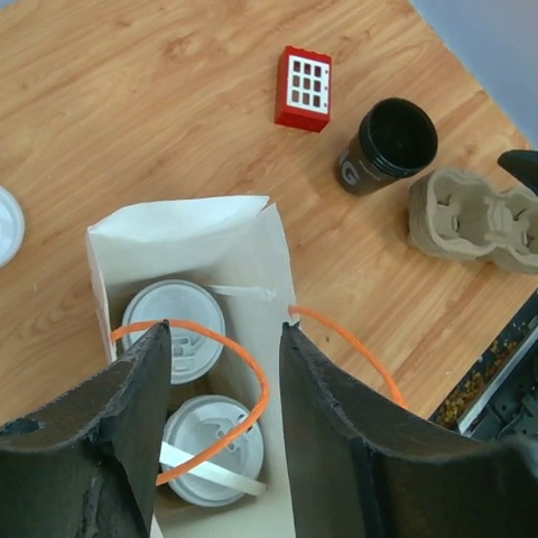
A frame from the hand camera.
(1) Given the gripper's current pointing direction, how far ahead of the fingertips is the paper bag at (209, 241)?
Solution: Still 145 mm.
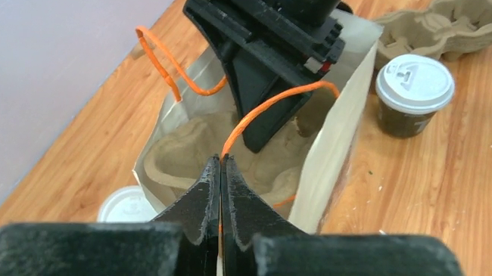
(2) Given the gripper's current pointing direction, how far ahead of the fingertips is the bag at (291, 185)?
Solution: Still 23 mm.
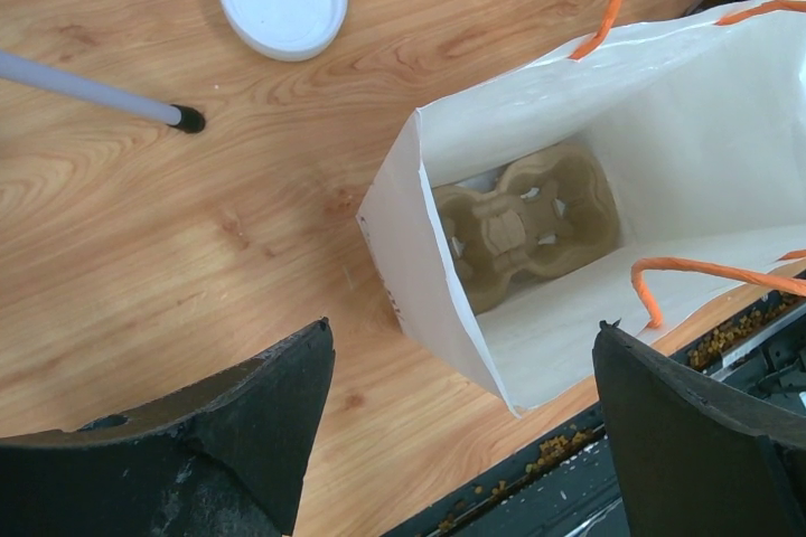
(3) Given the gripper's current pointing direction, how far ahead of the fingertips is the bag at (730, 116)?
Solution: Still 163 mm.
